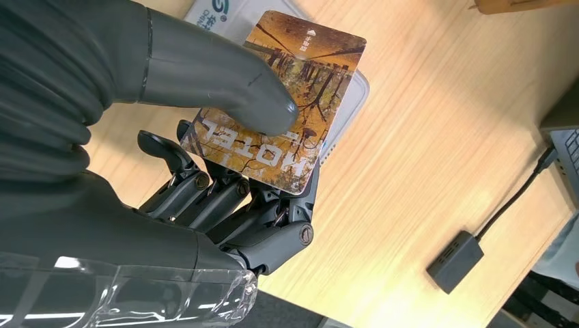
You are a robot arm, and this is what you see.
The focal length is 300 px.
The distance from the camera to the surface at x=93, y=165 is 7 in.
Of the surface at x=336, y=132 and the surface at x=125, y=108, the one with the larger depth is the surface at x=336, y=132.
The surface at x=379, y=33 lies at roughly 9 in from the camera.
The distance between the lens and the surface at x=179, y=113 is 8 in.
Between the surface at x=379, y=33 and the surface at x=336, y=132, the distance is 3 in.
